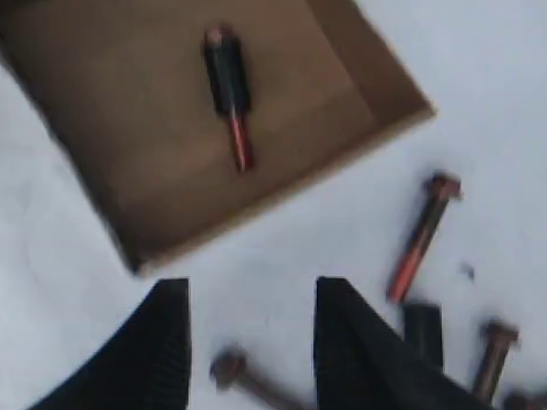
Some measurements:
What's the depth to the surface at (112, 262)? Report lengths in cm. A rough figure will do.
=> 26 cm
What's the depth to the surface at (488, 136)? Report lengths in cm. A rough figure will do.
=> 33 cm
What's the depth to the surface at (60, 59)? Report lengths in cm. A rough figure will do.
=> 25 cm
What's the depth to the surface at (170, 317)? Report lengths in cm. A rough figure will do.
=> 10 cm
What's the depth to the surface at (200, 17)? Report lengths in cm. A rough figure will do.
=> 28 cm
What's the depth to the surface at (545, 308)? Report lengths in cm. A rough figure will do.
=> 33 cm
